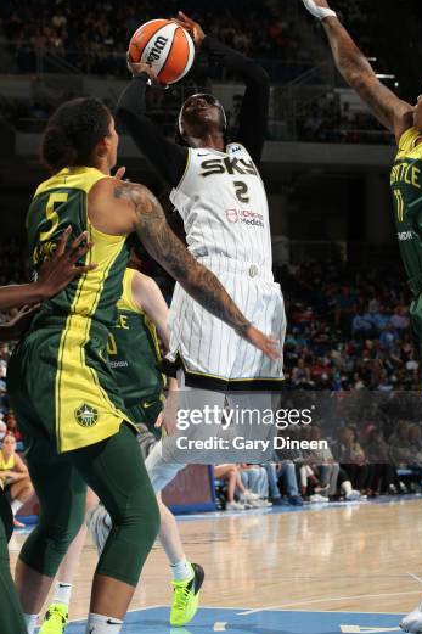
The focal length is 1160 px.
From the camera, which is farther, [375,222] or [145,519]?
[375,222]

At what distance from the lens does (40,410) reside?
3897mm

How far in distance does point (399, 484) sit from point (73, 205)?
15.4m

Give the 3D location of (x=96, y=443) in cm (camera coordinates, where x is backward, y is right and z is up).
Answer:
(-385, -38, -42)

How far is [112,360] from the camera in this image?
6042 millimetres

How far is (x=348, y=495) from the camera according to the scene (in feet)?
56.9

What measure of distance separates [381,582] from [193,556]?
2264 mm

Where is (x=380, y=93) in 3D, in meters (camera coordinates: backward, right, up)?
(-5.02, 0.74, 0.97)

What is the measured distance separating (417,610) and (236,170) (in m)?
2.25

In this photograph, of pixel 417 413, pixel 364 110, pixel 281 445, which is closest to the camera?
pixel 281 445

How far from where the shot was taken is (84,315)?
13.1 ft

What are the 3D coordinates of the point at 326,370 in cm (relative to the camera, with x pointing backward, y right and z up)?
(-2144, 214, -99)

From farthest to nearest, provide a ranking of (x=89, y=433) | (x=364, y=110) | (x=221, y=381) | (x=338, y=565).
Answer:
(x=364, y=110) → (x=338, y=565) → (x=221, y=381) → (x=89, y=433)

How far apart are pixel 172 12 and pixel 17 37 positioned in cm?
406

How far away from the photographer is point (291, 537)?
1164cm

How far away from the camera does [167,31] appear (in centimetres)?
544

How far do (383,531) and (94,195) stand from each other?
29.2ft

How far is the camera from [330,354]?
883 inches

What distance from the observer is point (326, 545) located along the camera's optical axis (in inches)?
421

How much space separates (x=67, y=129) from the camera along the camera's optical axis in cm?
414

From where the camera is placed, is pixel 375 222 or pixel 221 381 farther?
pixel 375 222

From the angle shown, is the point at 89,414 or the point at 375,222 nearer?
the point at 89,414

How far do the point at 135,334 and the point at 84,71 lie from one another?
17577 millimetres
